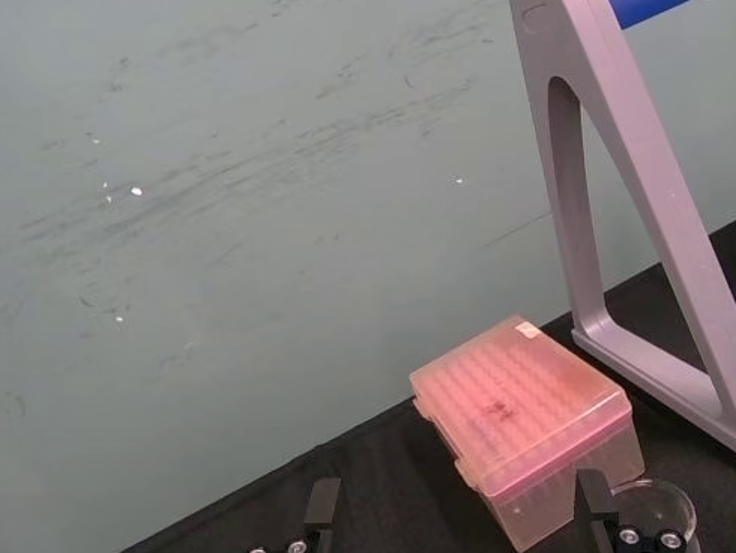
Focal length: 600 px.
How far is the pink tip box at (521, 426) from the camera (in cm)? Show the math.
Real span ≈ 8.1 cm
Edges: (459, 468), (601, 373)
Span in pixels = √((601 − 459)² + (468 − 373)²) = 171 px
Depth = focal length × real span ÷ span in pixels = 600 × 8.1 ÷ 171 = 28.4 cm
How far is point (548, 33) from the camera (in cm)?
28.0
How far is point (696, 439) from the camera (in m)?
0.300
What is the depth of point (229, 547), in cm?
38.3
